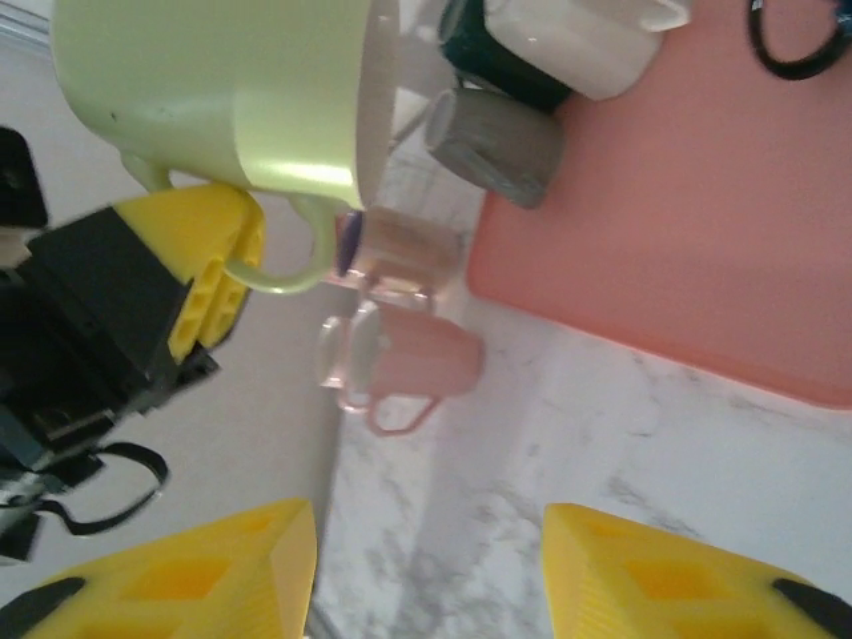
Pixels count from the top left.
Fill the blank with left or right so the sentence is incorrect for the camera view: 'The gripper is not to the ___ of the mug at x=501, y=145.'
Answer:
Left
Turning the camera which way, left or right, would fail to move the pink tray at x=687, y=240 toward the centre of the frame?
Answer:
Left
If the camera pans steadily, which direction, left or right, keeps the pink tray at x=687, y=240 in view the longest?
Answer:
Right
